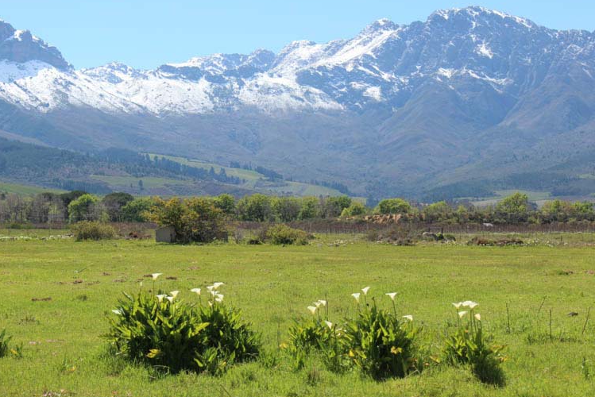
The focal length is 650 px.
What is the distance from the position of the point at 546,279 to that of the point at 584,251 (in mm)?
26377

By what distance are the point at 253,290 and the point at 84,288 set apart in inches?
295

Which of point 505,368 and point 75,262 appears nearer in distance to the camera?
point 505,368

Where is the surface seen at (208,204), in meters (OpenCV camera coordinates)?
(-10.33, 0.70, 75.39)

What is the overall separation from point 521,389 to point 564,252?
46.5 metres

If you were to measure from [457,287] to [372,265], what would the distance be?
41.2 feet

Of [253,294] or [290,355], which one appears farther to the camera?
[253,294]

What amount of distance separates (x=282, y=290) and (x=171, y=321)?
1378 centimetres

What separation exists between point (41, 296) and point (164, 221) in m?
47.6

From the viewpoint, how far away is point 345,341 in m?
14.5

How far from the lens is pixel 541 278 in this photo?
33.0 metres

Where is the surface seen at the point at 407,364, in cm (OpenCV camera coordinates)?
(233, 352, 1367)

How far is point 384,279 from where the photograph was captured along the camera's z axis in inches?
1291

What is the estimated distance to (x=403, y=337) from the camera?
13.8 meters

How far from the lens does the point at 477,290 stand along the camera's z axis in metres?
27.9

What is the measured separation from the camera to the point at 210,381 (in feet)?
44.1

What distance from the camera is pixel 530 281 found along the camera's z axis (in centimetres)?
3122

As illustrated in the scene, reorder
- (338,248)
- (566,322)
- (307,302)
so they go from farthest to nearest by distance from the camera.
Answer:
1. (338,248)
2. (307,302)
3. (566,322)

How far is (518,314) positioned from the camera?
2064 cm

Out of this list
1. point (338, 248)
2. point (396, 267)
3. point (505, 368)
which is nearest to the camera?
point (505, 368)

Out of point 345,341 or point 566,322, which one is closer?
point 345,341

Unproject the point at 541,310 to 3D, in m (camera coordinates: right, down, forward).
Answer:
(8.28, 3.82, 21.95)

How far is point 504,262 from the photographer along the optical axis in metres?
44.0
